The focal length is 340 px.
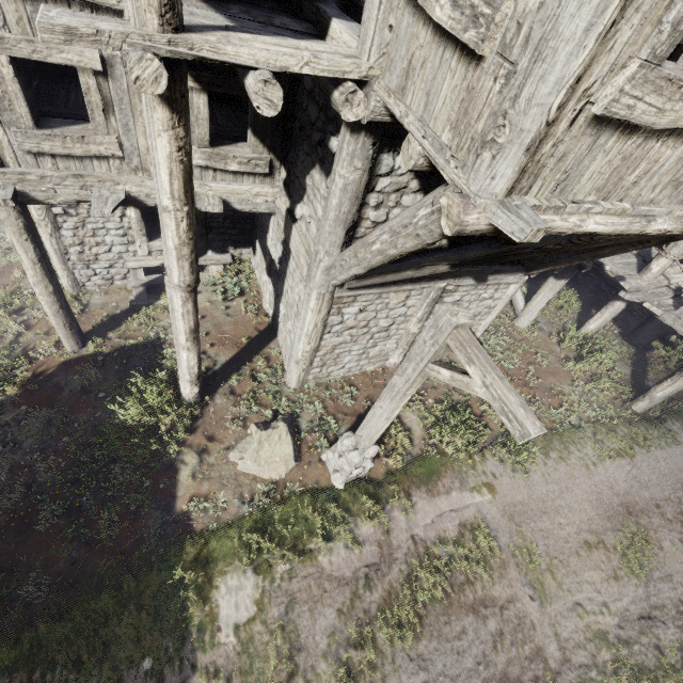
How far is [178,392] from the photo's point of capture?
25.7ft

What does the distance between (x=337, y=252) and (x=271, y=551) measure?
5.24 meters

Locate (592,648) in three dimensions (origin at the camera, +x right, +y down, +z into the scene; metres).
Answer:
(4.28, 5.23, 5.82)

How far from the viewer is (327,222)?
16.4ft

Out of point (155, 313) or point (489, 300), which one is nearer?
point (489, 300)

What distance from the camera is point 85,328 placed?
8.89 m

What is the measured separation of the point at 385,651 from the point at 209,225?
10161 millimetres

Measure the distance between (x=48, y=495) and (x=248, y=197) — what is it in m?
6.87

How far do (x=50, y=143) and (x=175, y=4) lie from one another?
389cm

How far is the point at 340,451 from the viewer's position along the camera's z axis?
21.6 feet

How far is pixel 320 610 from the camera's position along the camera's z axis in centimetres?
556

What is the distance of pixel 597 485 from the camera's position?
7.70 meters

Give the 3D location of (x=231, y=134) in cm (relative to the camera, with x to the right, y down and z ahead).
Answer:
(-256, -479, 791)

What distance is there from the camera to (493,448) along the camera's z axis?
7902 millimetres

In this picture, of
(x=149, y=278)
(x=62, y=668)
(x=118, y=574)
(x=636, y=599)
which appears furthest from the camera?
(x=149, y=278)

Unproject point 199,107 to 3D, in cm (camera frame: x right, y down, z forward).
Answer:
(-229, -376, 548)

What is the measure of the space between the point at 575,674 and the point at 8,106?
40.0ft

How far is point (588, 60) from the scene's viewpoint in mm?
2047

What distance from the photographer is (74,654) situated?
496 cm

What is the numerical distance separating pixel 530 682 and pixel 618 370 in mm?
8139

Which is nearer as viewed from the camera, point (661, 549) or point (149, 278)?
point (661, 549)

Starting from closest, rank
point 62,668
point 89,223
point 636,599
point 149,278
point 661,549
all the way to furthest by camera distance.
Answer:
point 62,668 → point 636,599 → point 661,549 → point 89,223 → point 149,278
